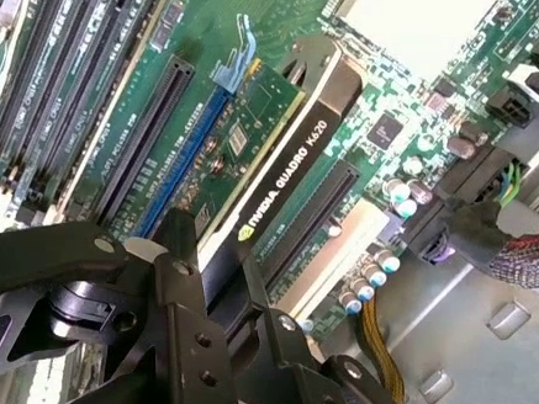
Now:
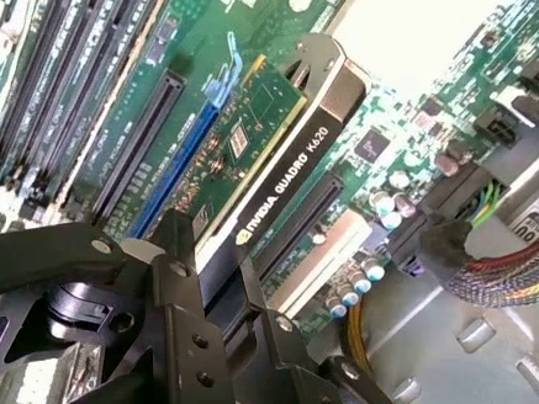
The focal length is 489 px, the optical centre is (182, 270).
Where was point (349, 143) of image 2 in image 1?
[362, 129]
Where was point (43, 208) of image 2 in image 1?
[43, 212]
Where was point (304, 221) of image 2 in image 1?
[318, 213]
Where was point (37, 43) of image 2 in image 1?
[33, 30]
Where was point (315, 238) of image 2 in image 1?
[330, 230]
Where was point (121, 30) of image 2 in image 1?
[124, 13]
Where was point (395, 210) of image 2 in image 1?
[410, 197]
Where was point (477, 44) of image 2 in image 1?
[490, 22]
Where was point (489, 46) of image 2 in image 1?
[501, 22]
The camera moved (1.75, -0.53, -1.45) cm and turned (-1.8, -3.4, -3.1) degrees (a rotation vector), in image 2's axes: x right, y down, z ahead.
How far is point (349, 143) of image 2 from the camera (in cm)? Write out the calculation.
Same point in image 1: (362, 129)
Lens distortion: small
Without the rotation = (362, 129) rotated by (1.8, 3.4, 3.1) degrees = (406, 120)
Parallax in x = 406 - 349 = 57 px
Pixels from centre = 406 - 182 = 224 px
Depth = (focal length * move right - pixels from centre * move ahead) / parallax = (489 * 1.75 - 224 * (-1.45)) / 57 = (855.75 - (-324.8)) / 57 = 1180.55 / 57 = 20.7 cm
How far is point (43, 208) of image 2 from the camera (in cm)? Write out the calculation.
Same point in image 1: (43, 212)
Lens distortion: small
Without the rotation = (43, 212) rotated by (1.8, 3.4, 3.1) degrees = (77, 191)
Parallax in x = 77 - 43 = 34 px
Pixels from centre = 77 - 182 = -105 px
Depth = (focal length * move right - pixels from centre * move ahead) / parallax = (489 * 1.75 - (-105) * (-1.45)) / 34 = (855.75 - 152.25) / 34 = 703.5 / 34 = 20.7 cm
